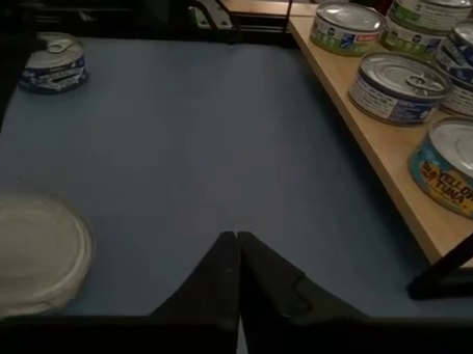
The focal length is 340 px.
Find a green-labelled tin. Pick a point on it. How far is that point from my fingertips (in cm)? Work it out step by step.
Where the fingertips would meet: pixel (235, 246), depth ~ 10.9 cm
Green-labelled tin: pixel (348, 25), depth ~ 39.2 cm
Ahead = object depth - fingertip depth = 39.2 - 10.9 = 28.3 cm
Right of the fingertips ~ 16.1 cm
Down from the fingertips ~ -21.1 cm
Distance = sqrt(ahead**2 + right**2 + down**2) = sqrt(28.3**2 + 16.1**2 + (-21.1)**2) = 38.8 cm
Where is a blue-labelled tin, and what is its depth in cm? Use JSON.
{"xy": [55, 73], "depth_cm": 36.5}
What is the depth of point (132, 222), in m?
0.273
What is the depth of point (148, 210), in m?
0.282
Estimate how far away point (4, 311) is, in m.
0.180
